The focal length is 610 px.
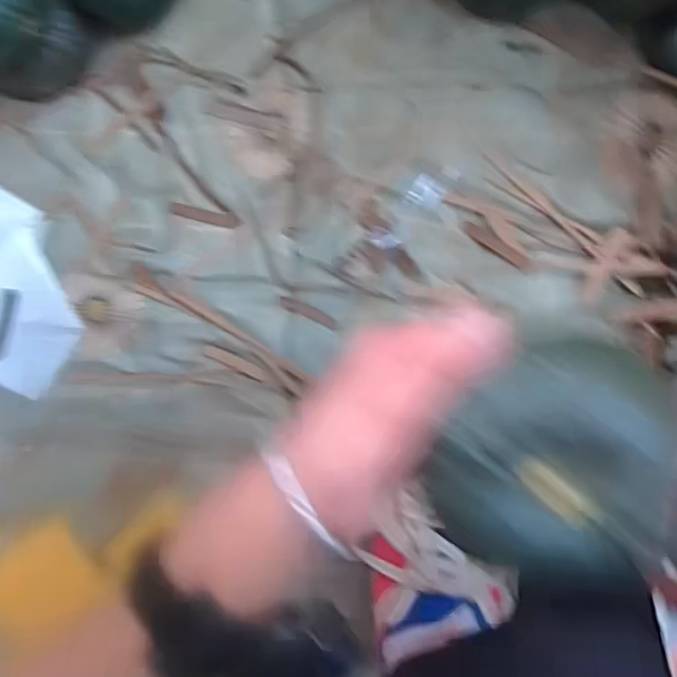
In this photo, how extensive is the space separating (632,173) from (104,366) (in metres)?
0.436

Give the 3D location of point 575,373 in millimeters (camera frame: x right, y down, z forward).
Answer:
(87, 12, 228)

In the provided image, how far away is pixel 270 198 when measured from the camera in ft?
1.595

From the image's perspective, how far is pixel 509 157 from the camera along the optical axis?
458 mm

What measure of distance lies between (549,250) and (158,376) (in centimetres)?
32.8

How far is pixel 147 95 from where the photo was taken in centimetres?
48.4

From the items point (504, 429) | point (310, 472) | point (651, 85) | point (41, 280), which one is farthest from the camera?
point (41, 280)

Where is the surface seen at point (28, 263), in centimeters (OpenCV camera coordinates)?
(-25.0, -6.1, 48.5)

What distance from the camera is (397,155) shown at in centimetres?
46.6

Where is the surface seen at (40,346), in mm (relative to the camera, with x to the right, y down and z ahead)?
(-242, 6, 492)

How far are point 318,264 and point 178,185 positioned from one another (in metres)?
0.132

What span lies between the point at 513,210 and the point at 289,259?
0.178 meters

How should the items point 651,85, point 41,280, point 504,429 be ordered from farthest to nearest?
point 41,280 → point 651,85 → point 504,429

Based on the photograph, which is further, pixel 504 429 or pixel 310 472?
pixel 310 472

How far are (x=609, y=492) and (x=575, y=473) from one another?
0.040ft

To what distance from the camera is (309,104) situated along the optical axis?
472 millimetres

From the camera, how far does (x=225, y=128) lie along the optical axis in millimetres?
482

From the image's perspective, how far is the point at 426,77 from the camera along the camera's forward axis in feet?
1.492

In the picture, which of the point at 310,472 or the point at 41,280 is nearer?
the point at 310,472

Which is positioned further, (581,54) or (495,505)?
(581,54)

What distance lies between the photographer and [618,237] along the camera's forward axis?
0.446 meters

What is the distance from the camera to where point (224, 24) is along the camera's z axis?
46.9 cm

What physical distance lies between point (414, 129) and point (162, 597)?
1.175ft
